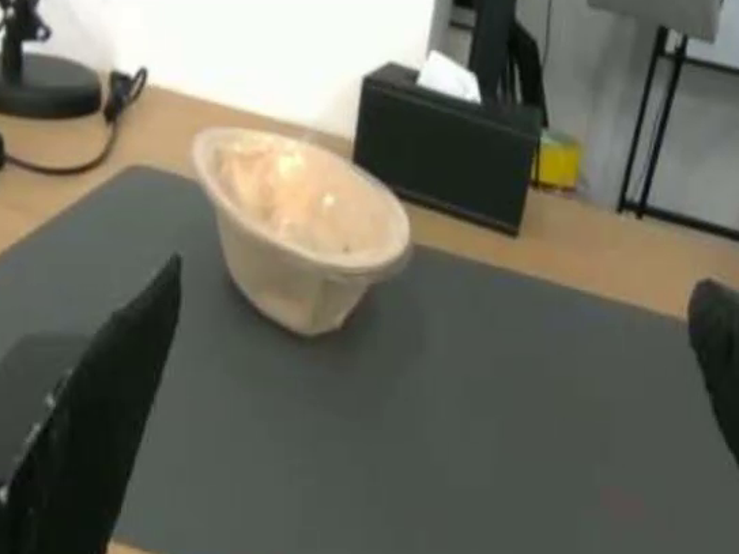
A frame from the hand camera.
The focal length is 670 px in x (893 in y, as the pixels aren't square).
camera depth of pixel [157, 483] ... 34.3cm
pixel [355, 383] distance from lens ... 44.6cm
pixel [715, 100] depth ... 293.1cm
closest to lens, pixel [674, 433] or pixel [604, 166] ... pixel [674, 433]
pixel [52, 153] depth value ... 67.0cm
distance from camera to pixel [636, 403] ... 49.2cm
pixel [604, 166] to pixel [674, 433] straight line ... 300.2cm
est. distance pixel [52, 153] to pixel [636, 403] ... 57.4cm
